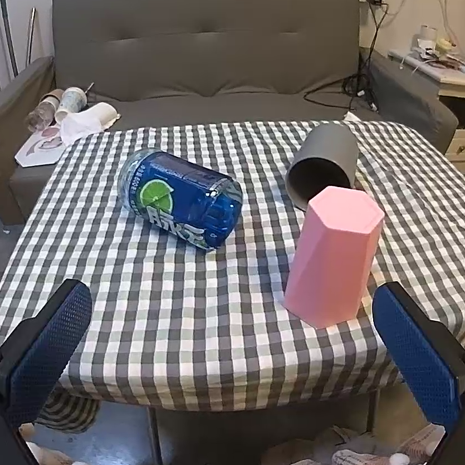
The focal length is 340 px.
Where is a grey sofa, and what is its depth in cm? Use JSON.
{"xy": [204, 49], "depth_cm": 115.9}
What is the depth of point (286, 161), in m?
0.453
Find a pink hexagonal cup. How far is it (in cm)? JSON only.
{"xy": [332, 257], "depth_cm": 21.4}
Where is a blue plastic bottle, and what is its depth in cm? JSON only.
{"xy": [183, 199], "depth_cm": 29.5}
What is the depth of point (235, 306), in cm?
26.6
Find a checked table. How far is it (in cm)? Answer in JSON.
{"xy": [187, 306], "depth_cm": 26.7}
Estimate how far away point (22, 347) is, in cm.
6.6
